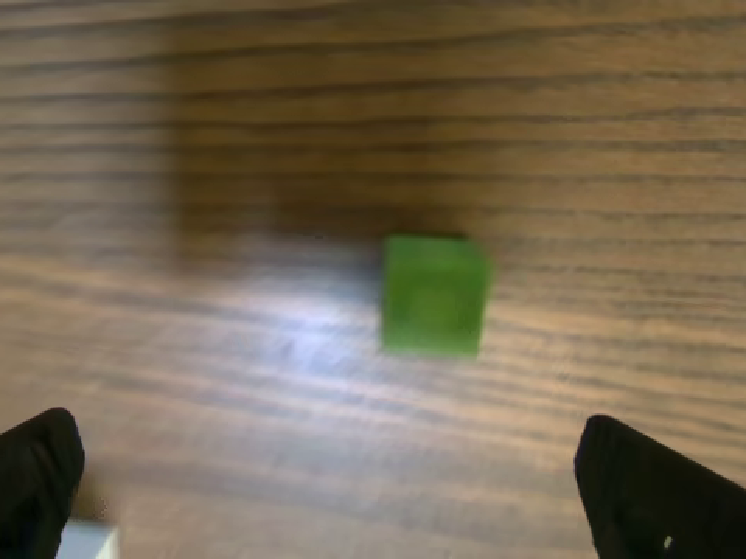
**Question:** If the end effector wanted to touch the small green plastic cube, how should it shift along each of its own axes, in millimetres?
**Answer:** 30 millimeters to the right, 12 millimeters up and 49 millimeters forward, gripper frame.

